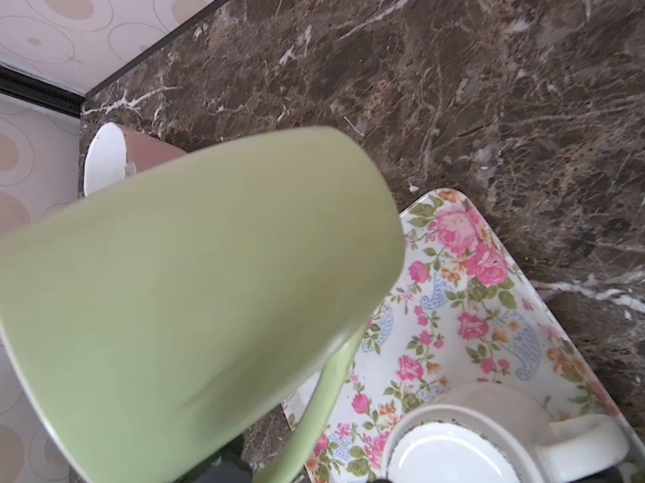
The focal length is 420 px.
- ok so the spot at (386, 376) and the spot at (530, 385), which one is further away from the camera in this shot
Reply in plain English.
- The spot at (386, 376).
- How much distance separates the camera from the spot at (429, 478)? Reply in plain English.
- 0.217 meters, roughly.
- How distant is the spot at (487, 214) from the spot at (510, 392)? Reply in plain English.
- Looks like 0.108 meters.
